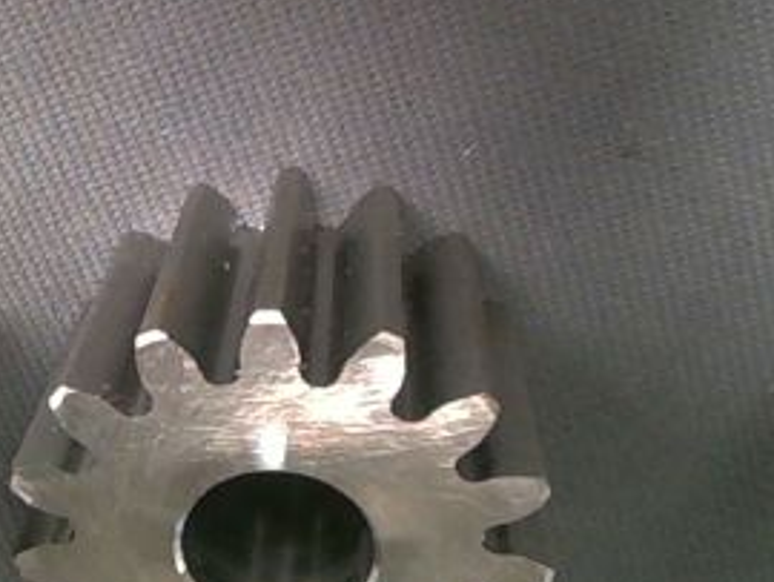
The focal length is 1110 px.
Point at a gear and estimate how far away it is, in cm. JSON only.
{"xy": [308, 563], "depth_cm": 8.7}
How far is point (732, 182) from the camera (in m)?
0.094
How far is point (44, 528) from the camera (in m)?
0.085
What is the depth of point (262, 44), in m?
0.092
